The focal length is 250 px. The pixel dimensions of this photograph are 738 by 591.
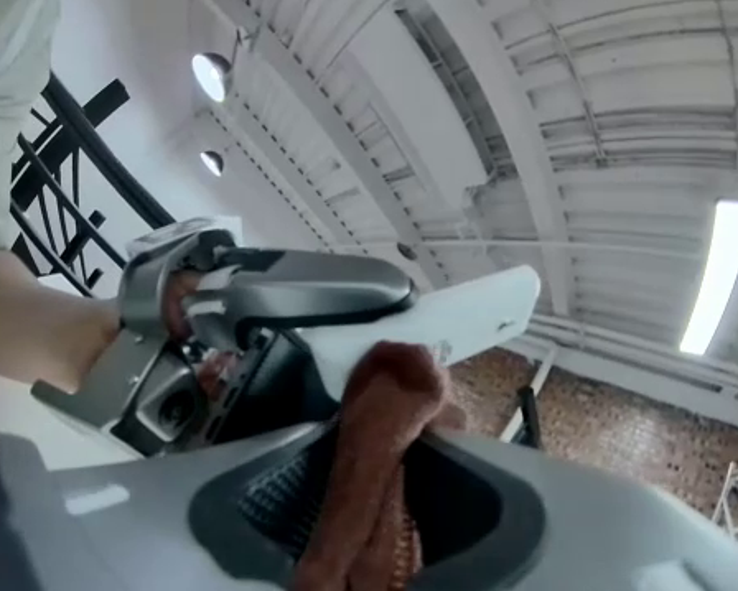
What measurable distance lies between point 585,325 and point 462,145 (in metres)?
1.955

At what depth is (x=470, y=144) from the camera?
158.8 centimetres

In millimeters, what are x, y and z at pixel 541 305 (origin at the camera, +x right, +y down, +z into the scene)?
(2076, 105, 2655)

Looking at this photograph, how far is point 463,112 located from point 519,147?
1.661 feet

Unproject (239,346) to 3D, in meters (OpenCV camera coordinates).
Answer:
(-0.069, 0.027, 0.123)

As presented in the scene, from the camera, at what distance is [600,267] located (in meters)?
1.767

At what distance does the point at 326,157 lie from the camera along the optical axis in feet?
11.301

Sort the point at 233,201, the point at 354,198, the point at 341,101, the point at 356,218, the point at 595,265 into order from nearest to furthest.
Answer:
the point at 595,265 → the point at 341,101 → the point at 354,198 → the point at 356,218 → the point at 233,201

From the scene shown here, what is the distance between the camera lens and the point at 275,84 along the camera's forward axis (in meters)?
2.718

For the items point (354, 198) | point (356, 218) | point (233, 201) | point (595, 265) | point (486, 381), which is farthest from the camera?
point (233, 201)

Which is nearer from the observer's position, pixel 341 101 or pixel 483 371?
pixel 341 101

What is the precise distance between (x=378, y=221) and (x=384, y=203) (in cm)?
87.1

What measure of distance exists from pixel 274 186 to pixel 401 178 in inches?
160.11

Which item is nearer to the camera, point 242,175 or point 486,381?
point 486,381

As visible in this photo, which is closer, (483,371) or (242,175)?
(483,371)

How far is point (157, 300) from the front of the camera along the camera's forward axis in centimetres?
9.8

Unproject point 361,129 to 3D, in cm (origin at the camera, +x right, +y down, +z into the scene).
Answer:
(-8.5, -190.8, 257.0)

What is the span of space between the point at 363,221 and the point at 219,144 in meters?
4.085

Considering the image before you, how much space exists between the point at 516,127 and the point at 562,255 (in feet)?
3.801

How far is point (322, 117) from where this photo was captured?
98.99 inches

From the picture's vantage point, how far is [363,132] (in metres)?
2.589

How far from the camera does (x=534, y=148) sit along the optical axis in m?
1.349

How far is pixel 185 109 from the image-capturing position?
13.672 ft
